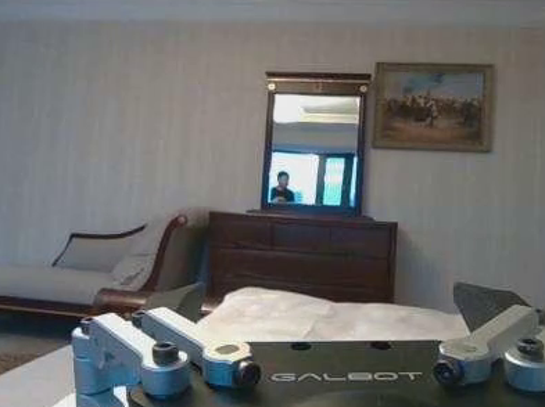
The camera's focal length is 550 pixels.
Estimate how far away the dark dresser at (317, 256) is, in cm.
333.6
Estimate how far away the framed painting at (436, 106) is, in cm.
368.3
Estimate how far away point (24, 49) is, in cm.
416.1
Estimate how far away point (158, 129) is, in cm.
396.8
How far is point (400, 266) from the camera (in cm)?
365.2
